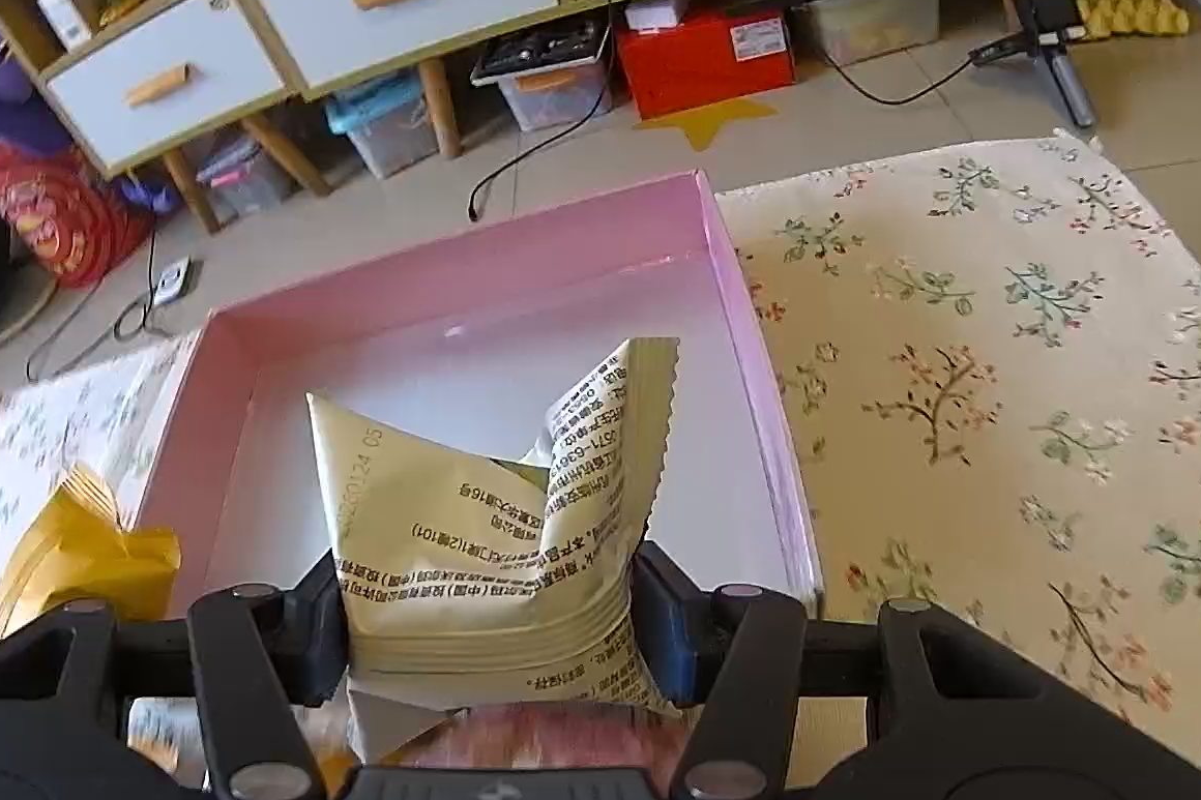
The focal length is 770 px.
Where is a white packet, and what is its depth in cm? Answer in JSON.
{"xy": [481, 573], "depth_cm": 11.2}
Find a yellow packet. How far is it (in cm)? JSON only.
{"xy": [74, 551], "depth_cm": 17.3}
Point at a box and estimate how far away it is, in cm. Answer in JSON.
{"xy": [718, 55], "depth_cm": 91.2}
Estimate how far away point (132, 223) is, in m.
1.292
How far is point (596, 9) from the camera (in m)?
0.934
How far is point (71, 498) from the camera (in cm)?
18.6
